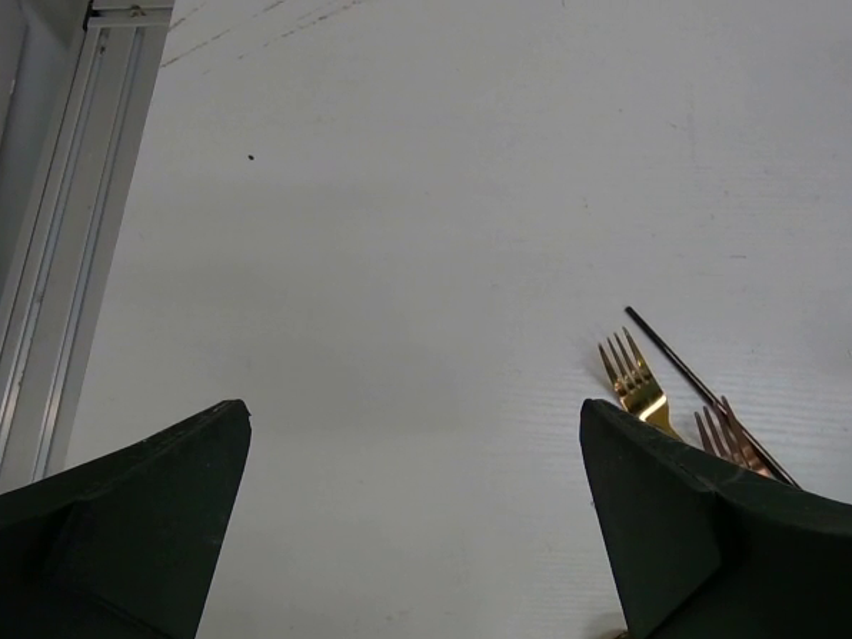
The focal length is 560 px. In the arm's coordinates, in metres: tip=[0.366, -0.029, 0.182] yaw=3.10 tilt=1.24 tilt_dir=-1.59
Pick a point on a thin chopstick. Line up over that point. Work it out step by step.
Thin chopstick: at (772, 463)
Spot straight below the gripper: (438, 485)
Offset right in the picture ≈ 0.182 m
Offset up in the picture ≈ 0.009 m
Picture right, in the arm's axes = (cos(yaw), sin(yaw)) = (cos(3.10), sin(3.10)) = (-0.999, 0.042)
Picture up, in the arm's axes = (-sin(yaw), cos(yaw)) = (-0.042, -0.999)
Move = offset right × picture right + offset up × picture up = 0.182 × (-0.999, 0.042) + 0.009 × (-0.042, -0.999) = (-0.182, -0.001) m
New position = tip + move = (0.366, -0.029) + (-0.182, -0.001) = (0.184, -0.030) m
Length of the move = √((-0.182)² + (-0.001)²) = 0.182 m
Already lined up (within 0.02 m)? 0.182 ≥ 0.02, so no
